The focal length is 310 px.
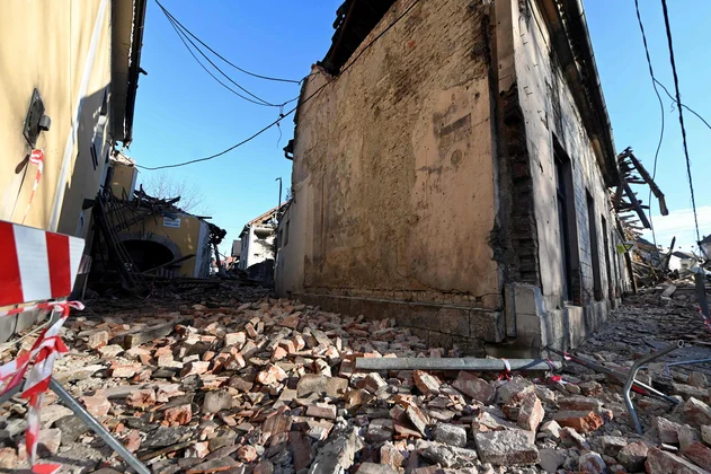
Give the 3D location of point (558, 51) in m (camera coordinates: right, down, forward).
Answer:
(4.01, -3.67, 6.04)

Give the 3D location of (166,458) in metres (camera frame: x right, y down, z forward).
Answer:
(-1.06, 1.24, 1.76)

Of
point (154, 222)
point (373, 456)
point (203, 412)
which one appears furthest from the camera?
point (154, 222)

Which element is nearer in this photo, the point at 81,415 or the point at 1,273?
the point at 1,273

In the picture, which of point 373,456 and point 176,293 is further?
point 176,293

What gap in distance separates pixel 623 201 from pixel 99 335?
1930 cm

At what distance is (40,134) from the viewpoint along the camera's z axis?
125 inches

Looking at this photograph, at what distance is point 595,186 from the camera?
898 cm

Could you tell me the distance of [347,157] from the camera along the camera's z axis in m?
6.37

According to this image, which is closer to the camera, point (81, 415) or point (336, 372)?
point (81, 415)

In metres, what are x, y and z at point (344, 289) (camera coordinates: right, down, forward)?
(-0.21, 0.99, 5.92)

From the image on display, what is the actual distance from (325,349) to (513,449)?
1.91 metres

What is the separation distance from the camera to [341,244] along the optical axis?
6150mm

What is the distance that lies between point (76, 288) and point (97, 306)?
86 centimetres

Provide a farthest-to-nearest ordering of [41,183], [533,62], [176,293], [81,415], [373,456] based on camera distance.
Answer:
[176,293] → [533,62] → [41,183] → [373,456] → [81,415]

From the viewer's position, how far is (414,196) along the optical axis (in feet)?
14.9

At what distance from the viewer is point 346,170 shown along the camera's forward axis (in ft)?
20.8

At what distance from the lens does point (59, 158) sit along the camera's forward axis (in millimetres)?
4036

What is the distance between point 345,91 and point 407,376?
6.12m

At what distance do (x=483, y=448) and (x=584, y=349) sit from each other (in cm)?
361

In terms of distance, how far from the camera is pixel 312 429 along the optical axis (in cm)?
193

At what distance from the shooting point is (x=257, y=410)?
226 cm

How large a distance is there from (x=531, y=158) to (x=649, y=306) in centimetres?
923
